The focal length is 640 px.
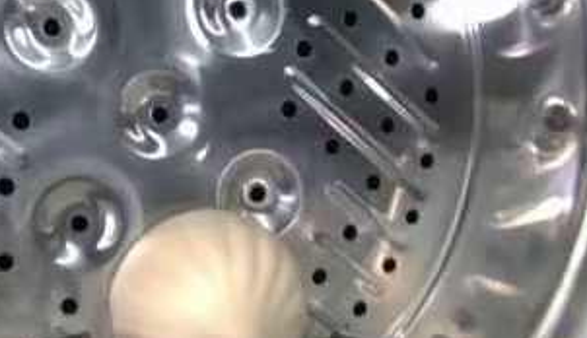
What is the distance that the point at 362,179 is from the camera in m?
0.274

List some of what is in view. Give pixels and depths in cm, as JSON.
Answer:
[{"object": "perforated tray", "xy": [138, 90], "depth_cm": 23.6}]

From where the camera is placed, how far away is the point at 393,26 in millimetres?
278

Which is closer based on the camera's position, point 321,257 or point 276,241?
point 276,241

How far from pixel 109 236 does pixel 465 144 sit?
0.156 metres

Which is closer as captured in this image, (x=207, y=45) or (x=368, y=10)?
(x=207, y=45)

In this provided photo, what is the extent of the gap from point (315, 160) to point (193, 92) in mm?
58

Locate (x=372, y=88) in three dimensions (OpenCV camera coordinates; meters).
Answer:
(0.031, -0.033, 0.275)

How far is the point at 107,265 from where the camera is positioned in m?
0.234

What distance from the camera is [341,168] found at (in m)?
0.270

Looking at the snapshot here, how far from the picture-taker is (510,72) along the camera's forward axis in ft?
0.895

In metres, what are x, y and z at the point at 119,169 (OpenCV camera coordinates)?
(-0.066, 0.000, 0.235)

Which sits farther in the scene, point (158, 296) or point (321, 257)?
point (321, 257)

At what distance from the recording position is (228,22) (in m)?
0.248

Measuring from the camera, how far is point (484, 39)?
0.282 metres

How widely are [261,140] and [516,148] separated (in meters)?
0.100

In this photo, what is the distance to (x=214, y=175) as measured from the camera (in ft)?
0.817

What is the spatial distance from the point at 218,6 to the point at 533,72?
0.123m
